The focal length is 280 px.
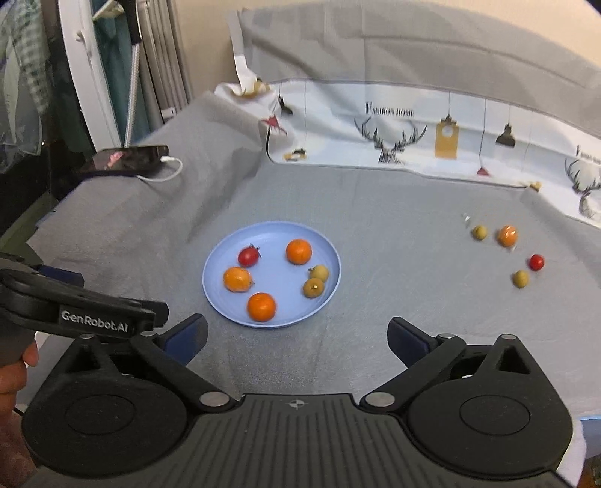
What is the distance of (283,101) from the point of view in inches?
26.18

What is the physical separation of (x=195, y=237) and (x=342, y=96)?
50.5 cm

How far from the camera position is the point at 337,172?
0.621m

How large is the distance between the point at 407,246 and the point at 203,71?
3.339ft

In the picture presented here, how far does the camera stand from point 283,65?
630mm

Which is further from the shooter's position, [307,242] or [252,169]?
[252,169]

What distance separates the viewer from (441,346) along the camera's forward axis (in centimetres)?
8.1

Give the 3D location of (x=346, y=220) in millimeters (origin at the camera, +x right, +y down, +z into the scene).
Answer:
(85, -57, 503)

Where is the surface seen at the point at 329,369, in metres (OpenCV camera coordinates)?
(0.036, 0.139, 0.312)

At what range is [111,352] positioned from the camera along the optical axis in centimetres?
7.4

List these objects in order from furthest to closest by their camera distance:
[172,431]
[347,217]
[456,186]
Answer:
[456,186] > [347,217] > [172,431]

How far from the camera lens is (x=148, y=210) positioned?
37.0 cm

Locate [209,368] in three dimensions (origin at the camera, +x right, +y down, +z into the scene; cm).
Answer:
(-11.3, 14.6, 31.9)

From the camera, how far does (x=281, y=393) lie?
29.6 cm

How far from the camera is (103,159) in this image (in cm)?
38.0

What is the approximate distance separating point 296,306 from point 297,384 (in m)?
0.106

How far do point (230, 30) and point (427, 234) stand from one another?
2.294 feet

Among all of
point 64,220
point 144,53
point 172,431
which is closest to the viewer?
point 172,431

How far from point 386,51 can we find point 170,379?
2.468 ft

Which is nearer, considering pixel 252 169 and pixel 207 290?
pixel 207 290

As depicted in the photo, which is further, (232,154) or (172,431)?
(232,154)

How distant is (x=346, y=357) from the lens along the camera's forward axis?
320 mm

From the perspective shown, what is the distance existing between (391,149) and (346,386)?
595mm
